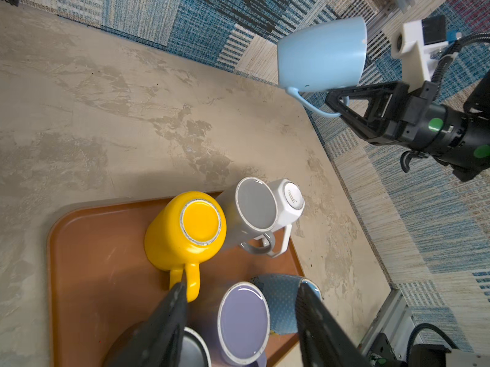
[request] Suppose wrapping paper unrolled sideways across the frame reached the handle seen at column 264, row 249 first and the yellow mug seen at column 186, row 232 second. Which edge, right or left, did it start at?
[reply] right
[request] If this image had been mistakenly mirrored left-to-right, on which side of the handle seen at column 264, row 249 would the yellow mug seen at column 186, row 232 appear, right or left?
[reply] right
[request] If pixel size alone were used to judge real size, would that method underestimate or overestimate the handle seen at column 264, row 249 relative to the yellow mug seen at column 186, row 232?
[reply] underestimate
